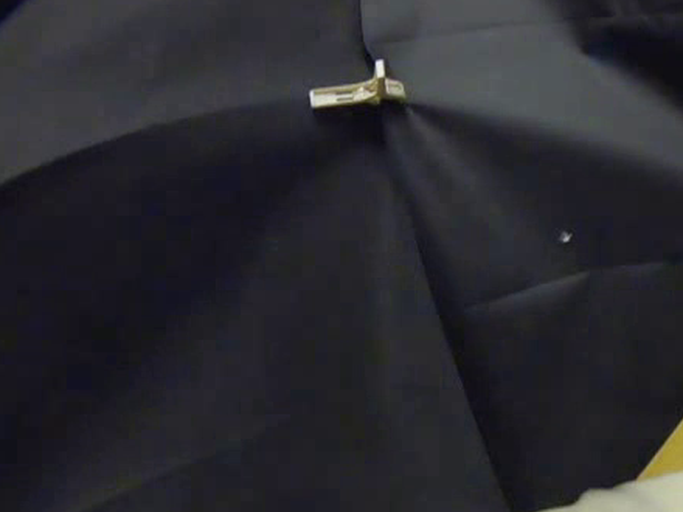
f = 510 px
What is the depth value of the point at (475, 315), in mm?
Depth: 537 mm.
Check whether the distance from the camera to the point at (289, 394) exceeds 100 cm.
No.
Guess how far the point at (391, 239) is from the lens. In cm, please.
Around 53.6 cm.
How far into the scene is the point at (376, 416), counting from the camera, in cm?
That's 51.0 cm.
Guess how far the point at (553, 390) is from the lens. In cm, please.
The point at (553, 390) sits about 52.4 cm away.
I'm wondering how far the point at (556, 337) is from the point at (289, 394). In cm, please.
It's about 30.5 cm.
